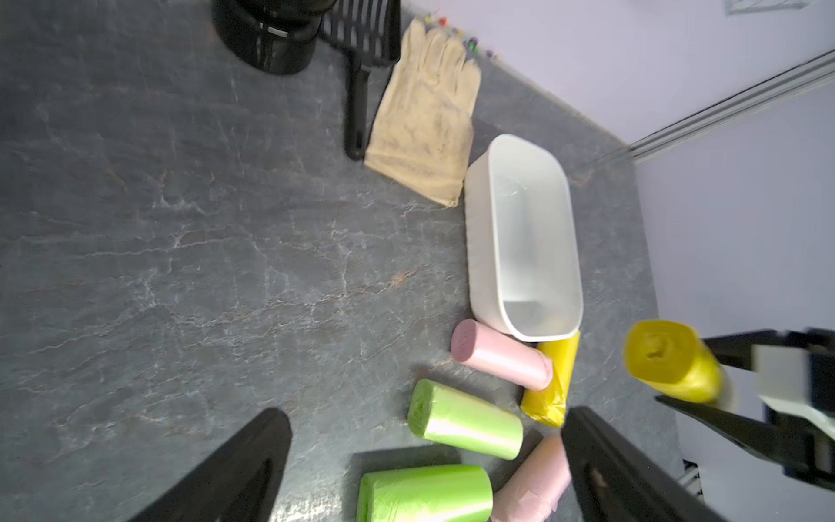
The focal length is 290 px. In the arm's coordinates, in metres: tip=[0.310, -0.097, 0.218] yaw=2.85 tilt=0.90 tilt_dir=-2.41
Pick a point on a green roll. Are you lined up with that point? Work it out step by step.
Green roll: pixel (450, 417)
Where the gripper would land if lowered vertically: (295, 373)
Offset right in the image ≈ 0.141 m
Offset up in the image ≈ -0.043 m
Image right, in the arm's axes = (cos(yaw), sin(yaw)) = (cos(2.85), sin(2.85)) = (-0.958, 0.287)
Image up, in the arm's axes = (-sin(yaw), cos(yaw)) = (-0.287, -0.958)
Move = offset right × image right + offset up × image up = 0.141 × (-0.958, 0.287) + (-0.043) × (-0.287, -0.958) = (-0.123, 0.082) m
Target = tip + move = (0.310, -0.097) + (-0.123, 0.082) = (0.187, -0.015) m
Length of the move = √((-0.123)² + 0.082²) = 0.148 m
Lined up (within 0.02 m)? 0.148 ≥ 0.02, so no
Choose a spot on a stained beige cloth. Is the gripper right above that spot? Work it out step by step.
Stained beige cloth: pixel (422, 133)
Where the gripper would land if lowered vertically: (295, 373)
Offset right in the image ≈ 0.126 m
Offset up in the image ≈ 0.271 m
Image right, in the arm's axes = (cos(yaw), sin(yaw)) = (cos(2.85), sin(2.85)) = (-0.958, 0.287)
Image up, in the arm's axes = (-sin(yaw), cos(yaw)) = (-0.287, -0.958)
Move = offset right × image right + offset up × image up = 0.126 × (-0.958, 0.287) + 0.271 × (-0.287, -0.958) = (-0.198, -0.223) m
Target = tip + move = (0.310, -0.097) + (-0.198, -0.223) = (0.112, -0.320) m
Length of the move = √((-0.198)² + (-0.223)²) = 0.298 m
Lined up (within 0.02 m)? 0.298 ≥ 0.02, so no
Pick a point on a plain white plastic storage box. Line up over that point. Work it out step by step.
Plain white plastic storage box: pixel (526, 290)
Where the gripper would land if lowered vertically: (295, 373)
Offset right in the image ≈ 0.316 m
Offset up in the image ≈ 0.094 m
Image right, in the arm's axes = (cos(yaw), sin(yaw)) = (cos(2.85), sin(2.85)) = (-0.958, 0.287)
Image up, in the arm's axes = (-sin(yaw), cos(yaw)) = (-0.287, -0.958)
Move = offset right × image right + offset up × image up = 0.316 × (-0.958, 0.287) + 0.094 × (-0.287, -0.958) = (-0.330, 0.001) m
Target = tip + move = (0.310, -0.097) + (-0.330, 0.001) = (-0.020, -0.096) m
Length of the move = √((-0.330)² + 0.001²) = 0.330 m
Lined up already (within 0.02 m)? 0.330 ≥ 0.02, so no
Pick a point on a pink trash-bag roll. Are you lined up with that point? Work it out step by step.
Pink trash-bag roll: pixel (482, 349)
Where the gripper would land if lowered vertically: (295, 373)
Offset right in the image ≈ 0.184 m
Offset up in the image ≈ 0.018 m
Image right, in the arm's axes = (cos(yaw), sin(yaw)) = (cos(2.85), sin(2.85)) = (-0.958, 0.287)
Image up, in the arm's axes = (-sin(yaw), cos(yaw)) = (-0.287, -0.958)
Move = offset right × image right + offset up × image up = 0.184 × (-0.958, 0.287) + 0.018 × (-0.287, -0.958) = (-0.181, 0.036) m
Target = tip + move = (0.310, -0.097) + (-0.181, 0.036) = (0.129, -0.061) m
Length of the move = √((-0.181)² + 0.036²) = 0.185 m
Lined up (within 0.02 m)? 0.185 ≥ 0.02, so no
